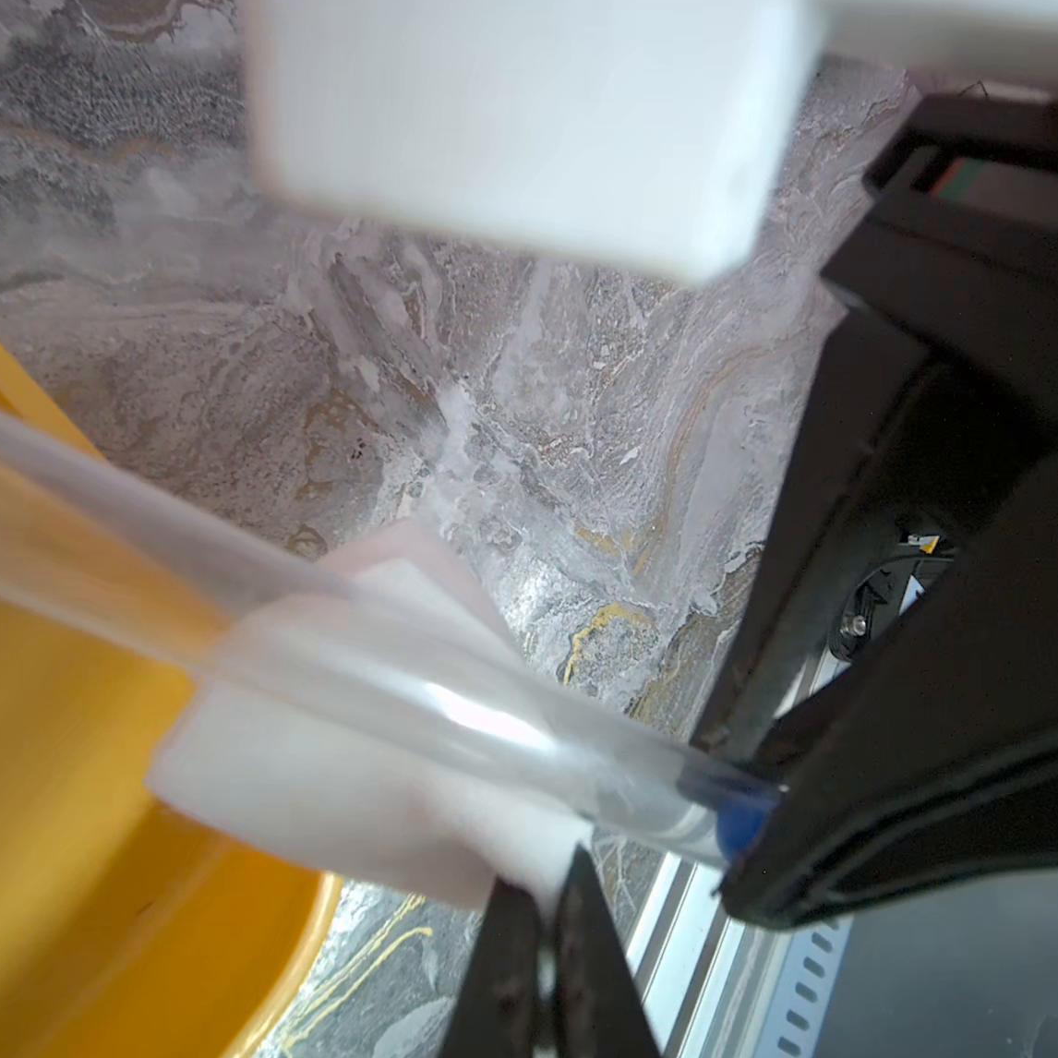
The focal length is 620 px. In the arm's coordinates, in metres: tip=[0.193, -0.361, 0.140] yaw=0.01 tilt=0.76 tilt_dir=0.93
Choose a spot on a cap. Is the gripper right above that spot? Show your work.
Cap: at (738, 824)
Going straight down, the gripper lands at: (357, 728)
Gap right in the picture: about 0.026 m
Gap up in the picture: about 0.007 m, after correcting for the viewing angle (in raw pixels, the point is below the landing spot)
Picture right, in the arm's axes = (cos(yaw), sin(yaw)) = (cos(0.01), sin(0.01)) = (1.000, 0.010)
Picture up, in the arm's axes = (-sin(yaw), cos(yaw)) = (-0.010, 1.000)
Move = gap right * picture right + gap up * picture up = 0.026 * (1.000, 0.010) + 0.007 * (-0.010, 1.000) = (0.026, 0.007) m
Goal = tip + move = (0.193, -0.361) + (0.026, 0.007) = (0.219, -0.354) m
Distance to move = sqrt(0.026^2 + 0.007^2) = 0.027 m
Lined up (within 0.02 m)? 0.027 >= 0.02, so no
